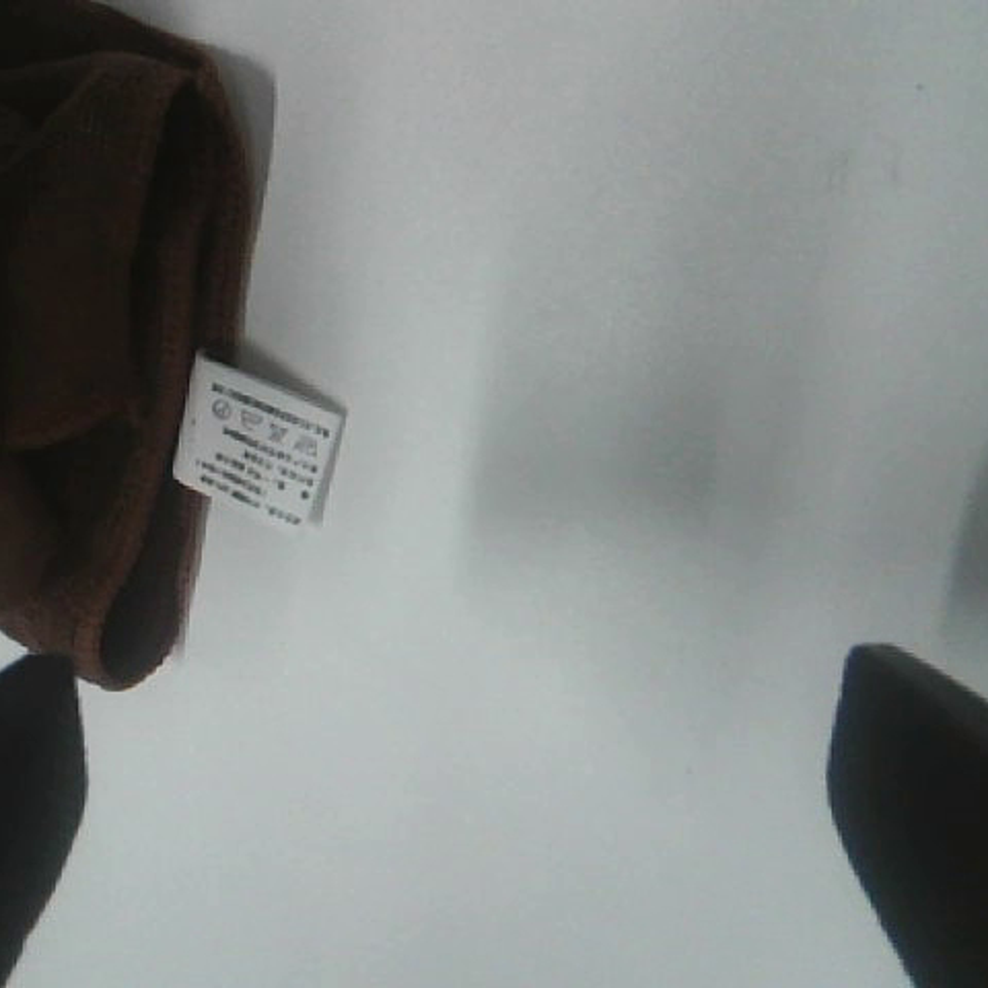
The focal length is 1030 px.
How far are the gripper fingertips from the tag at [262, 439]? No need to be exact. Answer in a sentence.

From the end effector fingertips to the tag at [262, 439] it is 8 cm.

